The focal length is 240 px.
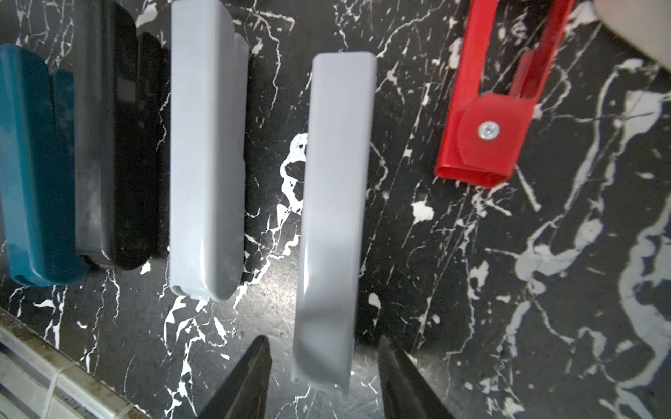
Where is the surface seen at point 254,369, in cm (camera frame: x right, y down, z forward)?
(-2.4, 4.8, 7.7)

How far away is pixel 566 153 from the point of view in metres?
0.109

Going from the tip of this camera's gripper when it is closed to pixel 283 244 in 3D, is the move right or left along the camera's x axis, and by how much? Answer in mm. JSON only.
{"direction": "left", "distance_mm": 26}

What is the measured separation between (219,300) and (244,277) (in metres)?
0.023

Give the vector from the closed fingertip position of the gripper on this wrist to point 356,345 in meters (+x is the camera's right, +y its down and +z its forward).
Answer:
(0.015, 0.018, 0.033)

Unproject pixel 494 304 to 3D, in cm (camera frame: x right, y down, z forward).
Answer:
(8.2, 4.3, 11.4)

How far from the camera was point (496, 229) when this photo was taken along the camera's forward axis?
11.5 cm

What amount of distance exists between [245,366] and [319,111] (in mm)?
92

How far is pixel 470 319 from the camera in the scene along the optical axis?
0.383 feet

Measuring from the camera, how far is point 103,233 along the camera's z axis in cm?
13.1

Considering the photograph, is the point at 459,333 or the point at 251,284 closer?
the point at 459,333

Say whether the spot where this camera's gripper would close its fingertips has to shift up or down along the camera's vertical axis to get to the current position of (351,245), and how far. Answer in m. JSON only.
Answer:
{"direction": "up", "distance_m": 0.038}

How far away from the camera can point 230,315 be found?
0.146m

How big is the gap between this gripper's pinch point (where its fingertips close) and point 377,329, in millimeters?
42

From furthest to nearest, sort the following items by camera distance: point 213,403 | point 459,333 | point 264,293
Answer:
1. point 264,293
2. point 459,333
3. point 213,403

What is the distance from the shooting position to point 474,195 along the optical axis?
11.7 centimetres

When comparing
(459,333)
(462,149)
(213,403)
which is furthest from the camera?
(459,333)

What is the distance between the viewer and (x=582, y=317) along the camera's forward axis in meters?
0.107

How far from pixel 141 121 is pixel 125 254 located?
0.077 metres

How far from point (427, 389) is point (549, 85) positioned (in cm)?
13.5

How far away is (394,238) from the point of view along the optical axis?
0.411ft

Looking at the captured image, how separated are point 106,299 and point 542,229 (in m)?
0.271

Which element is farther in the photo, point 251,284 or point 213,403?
point 251,284

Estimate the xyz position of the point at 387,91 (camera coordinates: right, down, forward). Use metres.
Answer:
(0.033, -0.061, 0.127)

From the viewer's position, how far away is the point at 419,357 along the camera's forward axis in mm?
122

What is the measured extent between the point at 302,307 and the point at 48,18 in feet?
0.949

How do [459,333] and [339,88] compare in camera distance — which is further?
[459,333]
